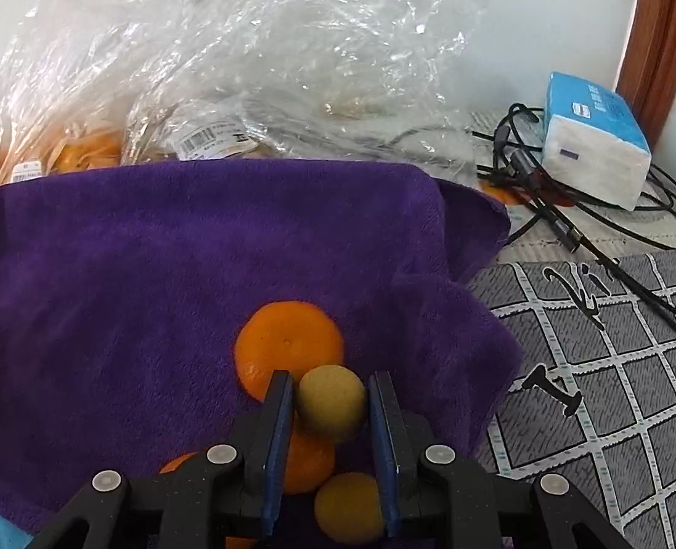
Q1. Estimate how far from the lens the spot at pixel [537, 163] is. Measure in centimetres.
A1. Its depth is about 26.0 centimetres.

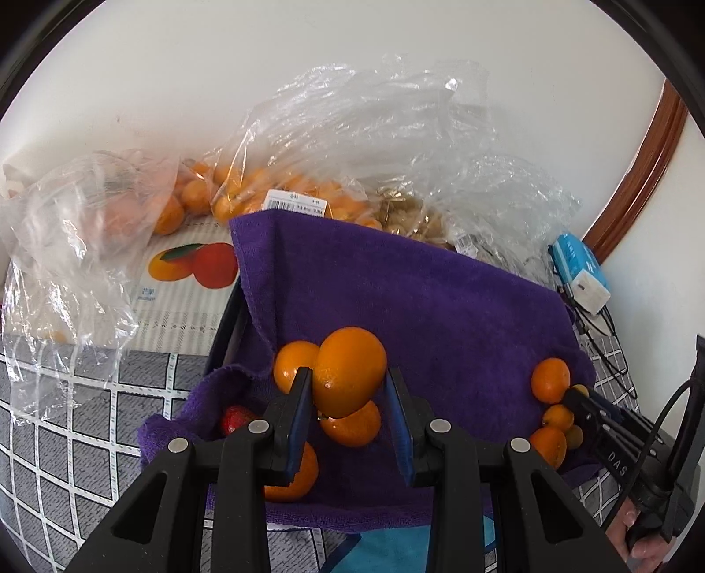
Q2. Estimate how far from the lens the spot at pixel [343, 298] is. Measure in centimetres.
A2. Its depth is about 20.8 centimetres.

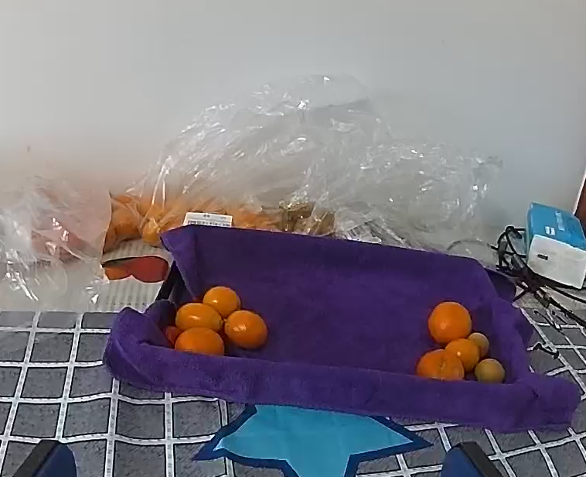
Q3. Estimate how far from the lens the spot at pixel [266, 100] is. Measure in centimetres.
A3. Its depth is about 50.8 centimetres.

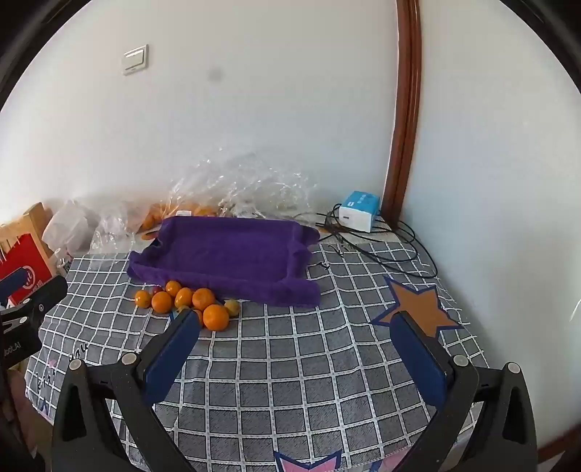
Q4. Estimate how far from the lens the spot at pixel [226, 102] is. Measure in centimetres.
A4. Its depth is about 49.5 centimetres.

